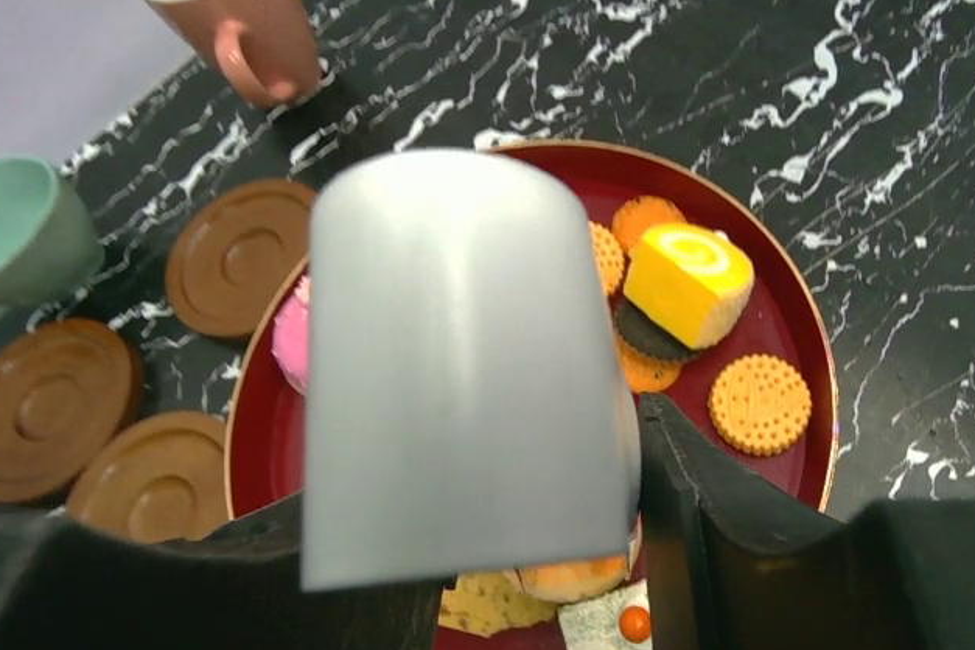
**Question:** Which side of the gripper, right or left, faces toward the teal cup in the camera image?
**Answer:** Left.

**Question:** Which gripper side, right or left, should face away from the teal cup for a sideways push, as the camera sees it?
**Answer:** Right.

